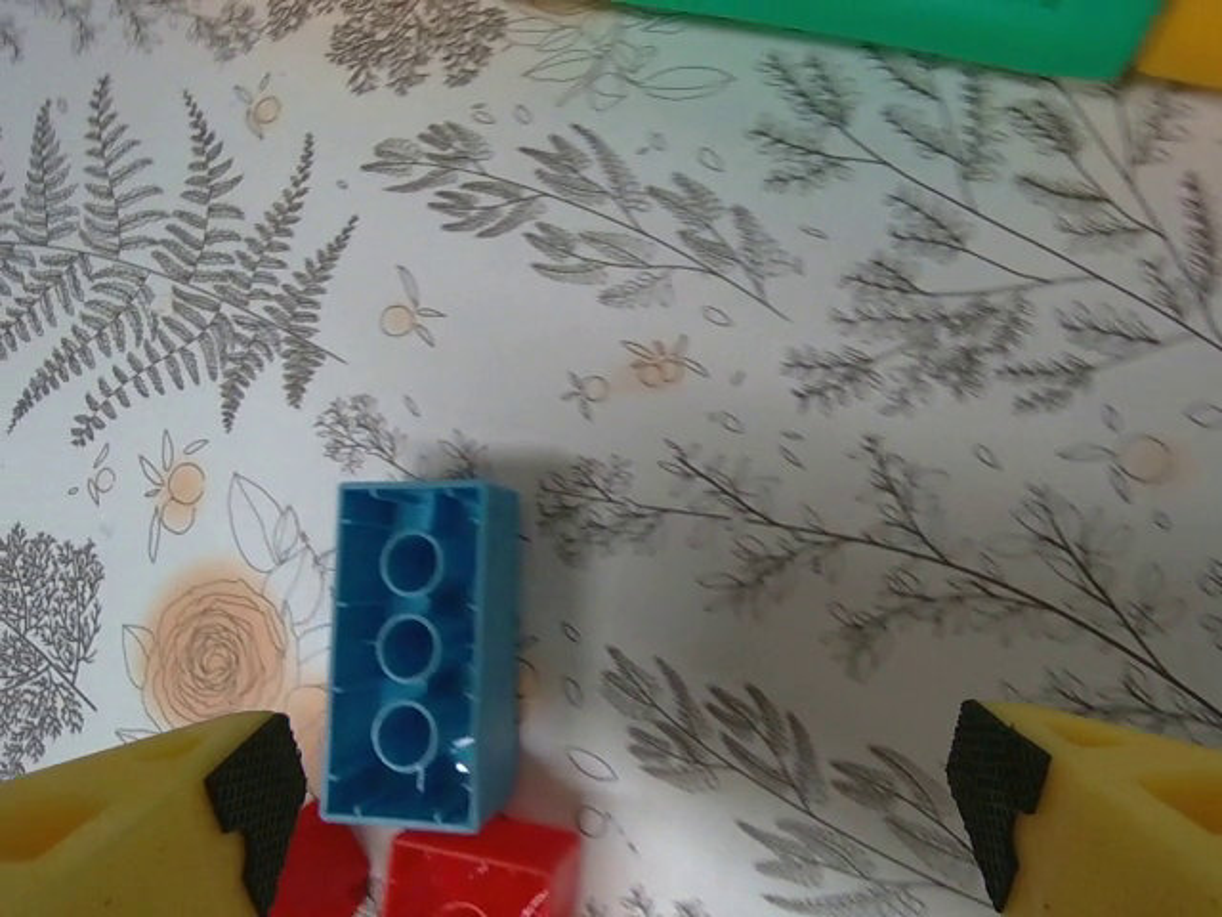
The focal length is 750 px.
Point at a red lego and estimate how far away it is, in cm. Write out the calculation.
Location: (506, 870)
Edges: (390, 866), (577, 866)
Size in pixels = 577 - 390 = 187 px
Actual size ≈ 3.4 cm
Distance from the camera = focal length * actual size / size in pixels = 750 * 3.4 / 187 = 13.6 cm
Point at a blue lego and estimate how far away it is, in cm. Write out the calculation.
Location: (422, 721)
Edges: (416, 827), (436, 484)
Size in pixels = sqrt((436 - 416)^2 + (827 - 484)^2) = 344 px
Actual size ≈ 6.4 cm
Distance from the camera = focal length * actual size / size in pixels = 750 * 6.4 / 344 = 14.0 cm
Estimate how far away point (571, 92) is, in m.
0.177
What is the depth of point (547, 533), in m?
0.162
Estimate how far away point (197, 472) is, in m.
0.183
